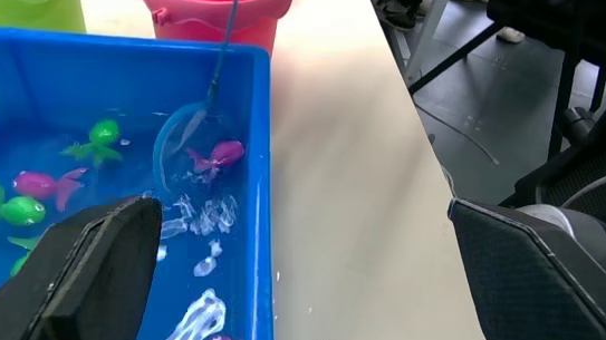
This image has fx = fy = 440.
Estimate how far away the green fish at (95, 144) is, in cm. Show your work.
Actual size ≈ 3.4 cm
Opposite edges: (63, 154), (119, 138)
Size in the image = √((119 − 63)² + (154 − 138)²) = 58 px
Distance from the camera = focal length × actual size ÷ size in the image = 440 × 3.4 ÷ 58 = 25.8 cm
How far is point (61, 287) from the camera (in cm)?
6.0
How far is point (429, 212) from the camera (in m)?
0.287
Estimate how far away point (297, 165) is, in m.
0.295
